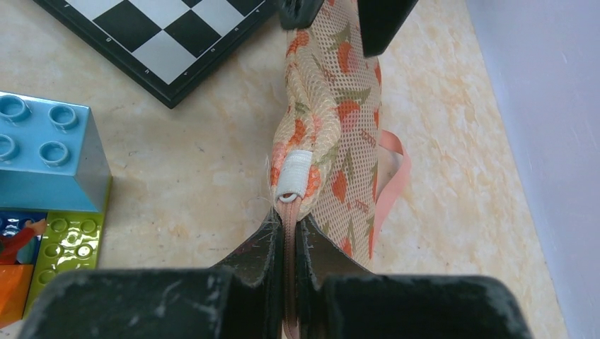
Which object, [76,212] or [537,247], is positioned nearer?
[76,212]

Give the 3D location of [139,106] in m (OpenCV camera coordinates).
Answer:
(-0.132, -0.054, 0.249)

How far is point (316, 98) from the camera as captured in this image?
148mm

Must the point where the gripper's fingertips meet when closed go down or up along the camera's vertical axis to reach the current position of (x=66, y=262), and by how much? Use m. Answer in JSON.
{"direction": "down", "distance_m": 0.038}

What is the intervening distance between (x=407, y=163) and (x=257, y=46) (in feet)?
0.709

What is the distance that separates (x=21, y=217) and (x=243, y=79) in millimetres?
201

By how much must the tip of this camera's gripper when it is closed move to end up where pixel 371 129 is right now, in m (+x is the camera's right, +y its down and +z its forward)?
(0.060, -0.053, 0.091)

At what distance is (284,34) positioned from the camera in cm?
33.6

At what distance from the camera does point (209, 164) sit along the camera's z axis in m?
0.263

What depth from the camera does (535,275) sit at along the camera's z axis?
0.424 metres

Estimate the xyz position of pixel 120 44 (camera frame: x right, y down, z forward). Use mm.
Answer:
(-140, -99, 235)

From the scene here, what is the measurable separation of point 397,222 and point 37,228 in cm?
30.8

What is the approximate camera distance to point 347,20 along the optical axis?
212 millimetres

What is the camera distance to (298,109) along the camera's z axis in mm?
150

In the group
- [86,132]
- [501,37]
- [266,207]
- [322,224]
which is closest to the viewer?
[86,132]

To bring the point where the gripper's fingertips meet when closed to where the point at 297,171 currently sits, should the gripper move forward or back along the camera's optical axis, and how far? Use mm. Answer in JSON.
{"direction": "back", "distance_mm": 26}

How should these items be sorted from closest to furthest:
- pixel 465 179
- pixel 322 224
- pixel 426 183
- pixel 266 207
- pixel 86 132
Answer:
1. pixel 86 132
2. pixel 322 224
3. pixel 266 207
4. pixel 426 183
5. pixel 465 179

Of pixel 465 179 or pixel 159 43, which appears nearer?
pixel 159 43

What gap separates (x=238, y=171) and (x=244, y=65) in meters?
0.110

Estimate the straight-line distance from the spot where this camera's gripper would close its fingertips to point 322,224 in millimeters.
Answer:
30

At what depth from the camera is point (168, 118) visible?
25.7cm

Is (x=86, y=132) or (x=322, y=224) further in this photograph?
(x=322, y=224)

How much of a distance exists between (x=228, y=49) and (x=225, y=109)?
54 millimetres

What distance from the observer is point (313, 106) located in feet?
0.478

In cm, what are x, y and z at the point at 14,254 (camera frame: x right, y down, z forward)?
(-16.1, 4.7, 17.0)

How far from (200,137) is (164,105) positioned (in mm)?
40

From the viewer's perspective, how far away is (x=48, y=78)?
0.226 meters
